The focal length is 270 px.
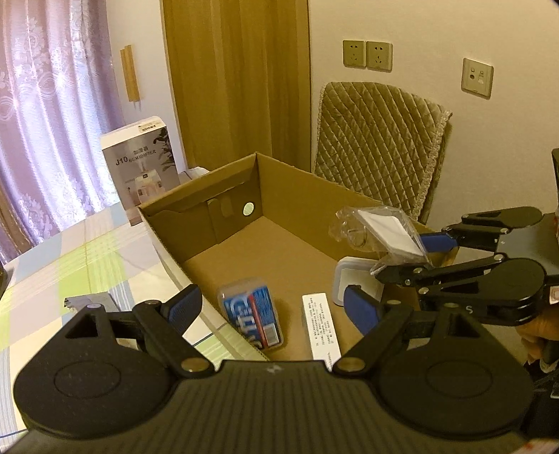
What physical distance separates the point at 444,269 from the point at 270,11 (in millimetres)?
814

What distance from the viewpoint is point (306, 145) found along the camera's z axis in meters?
0.976

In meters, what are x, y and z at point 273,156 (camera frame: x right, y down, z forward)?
(-0.022, -0.240, 0.886)

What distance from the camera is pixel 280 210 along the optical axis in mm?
456

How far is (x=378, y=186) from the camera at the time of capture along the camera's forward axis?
0.756 metres

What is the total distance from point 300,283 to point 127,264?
0.990 ft

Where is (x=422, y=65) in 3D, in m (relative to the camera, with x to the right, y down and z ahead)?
(0.384, -0.429, 0.540)

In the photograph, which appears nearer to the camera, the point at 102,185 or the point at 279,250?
the point at 279,250

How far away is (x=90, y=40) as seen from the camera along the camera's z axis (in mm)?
787

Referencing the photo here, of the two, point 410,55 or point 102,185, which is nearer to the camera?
point 410,55

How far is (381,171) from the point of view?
729 mm

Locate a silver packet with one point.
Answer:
(89, 301)

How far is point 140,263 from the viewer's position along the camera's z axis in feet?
1.371

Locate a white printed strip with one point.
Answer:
(321, 328)

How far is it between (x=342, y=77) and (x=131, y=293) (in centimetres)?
82.7

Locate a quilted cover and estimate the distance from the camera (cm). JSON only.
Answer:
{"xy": [379, 143], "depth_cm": 70.1}

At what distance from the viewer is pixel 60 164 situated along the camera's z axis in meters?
0.992

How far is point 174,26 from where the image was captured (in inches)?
18.18

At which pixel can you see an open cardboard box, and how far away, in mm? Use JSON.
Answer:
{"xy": [296, 189], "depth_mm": 394}

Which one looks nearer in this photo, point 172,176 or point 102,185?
point 172,176

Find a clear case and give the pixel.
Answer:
[249,314]

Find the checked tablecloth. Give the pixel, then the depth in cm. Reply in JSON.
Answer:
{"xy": [64, 254], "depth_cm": 43.2}

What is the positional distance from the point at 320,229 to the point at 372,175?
1.476ft
